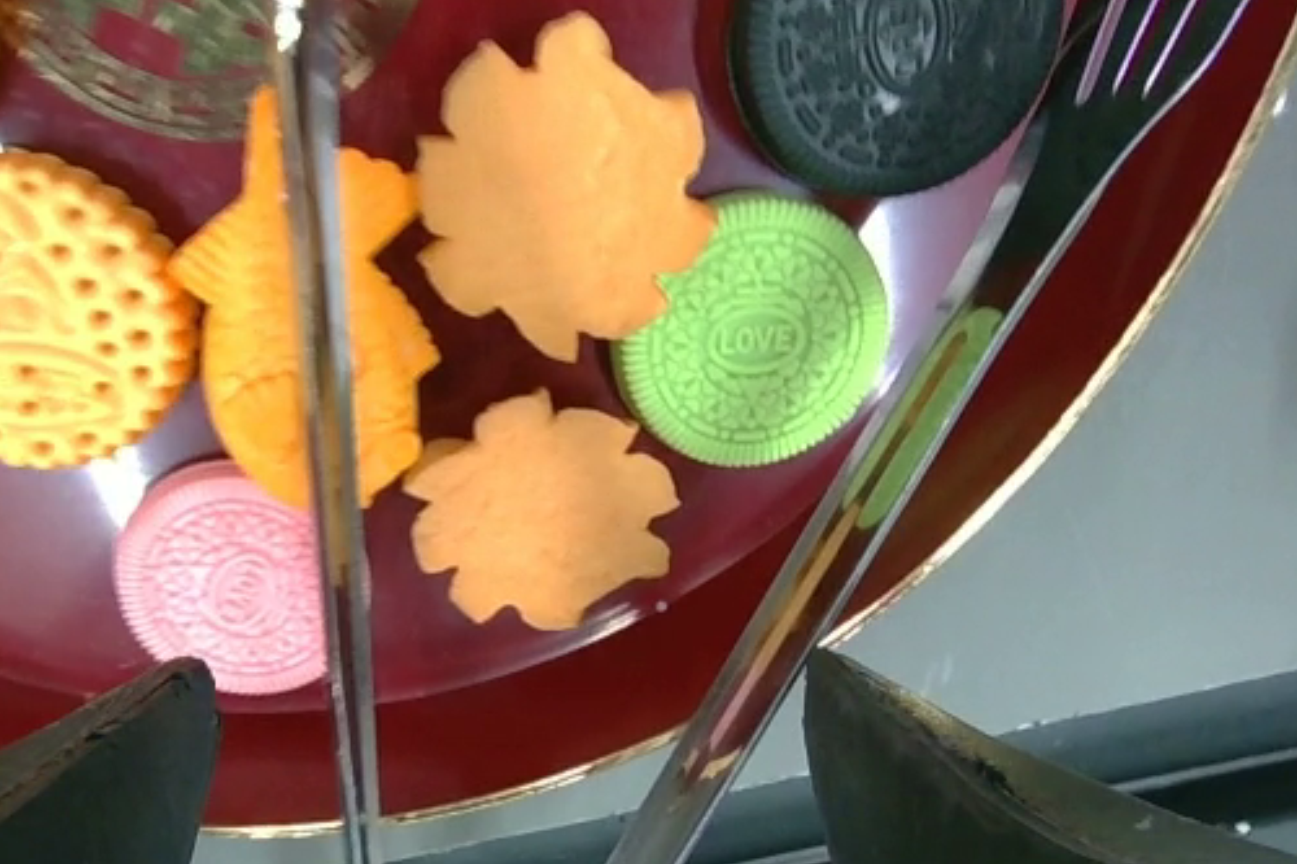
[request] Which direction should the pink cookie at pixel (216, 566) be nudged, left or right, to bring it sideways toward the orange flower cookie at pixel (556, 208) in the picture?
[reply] right
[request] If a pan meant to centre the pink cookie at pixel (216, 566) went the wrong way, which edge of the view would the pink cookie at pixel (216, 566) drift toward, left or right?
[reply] left
